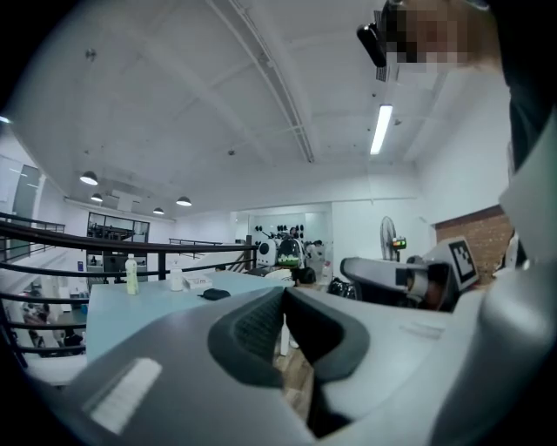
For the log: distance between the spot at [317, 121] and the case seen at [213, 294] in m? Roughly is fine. 3.4 m.
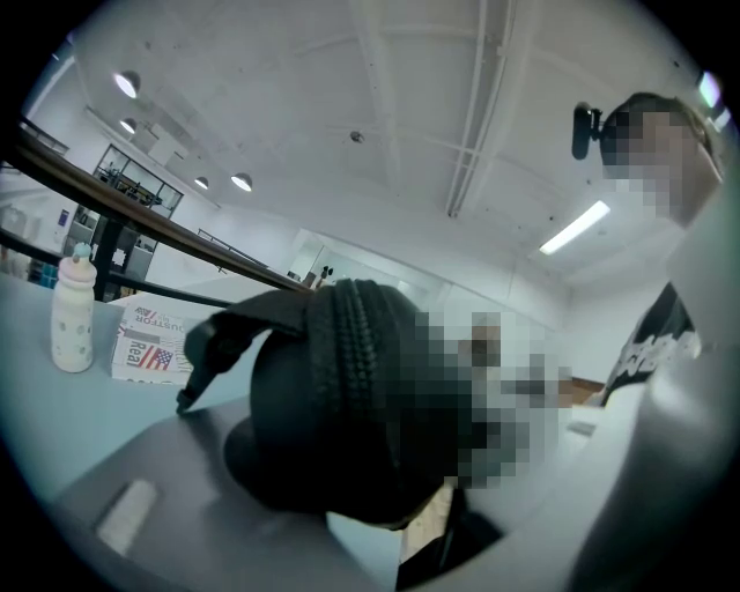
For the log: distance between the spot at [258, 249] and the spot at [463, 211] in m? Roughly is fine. 5.1 m.
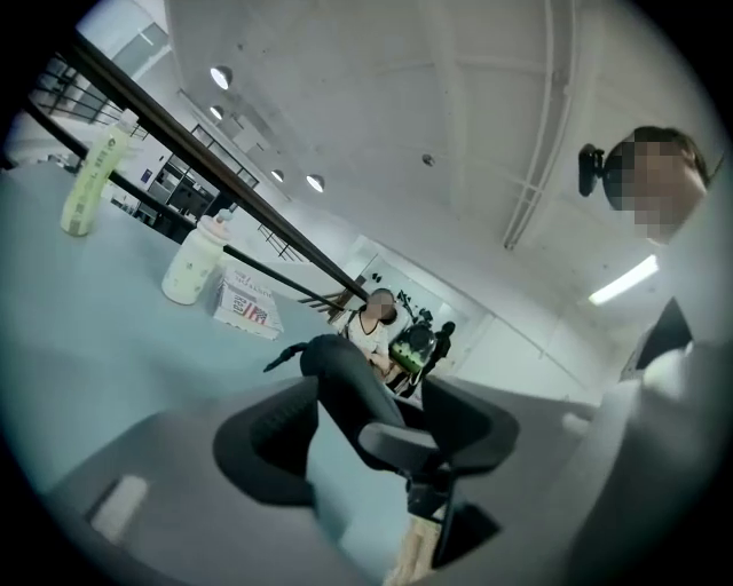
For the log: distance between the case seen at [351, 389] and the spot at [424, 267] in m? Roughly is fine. 3.6 m.
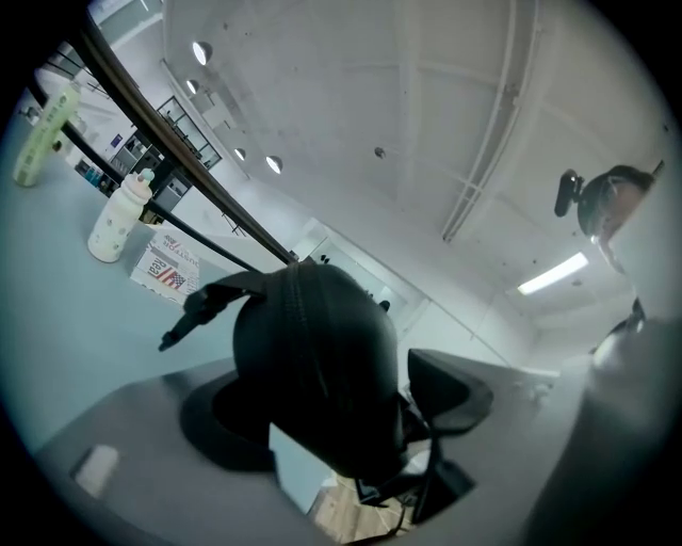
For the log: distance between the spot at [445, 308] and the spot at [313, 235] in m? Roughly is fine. 4.6 m.
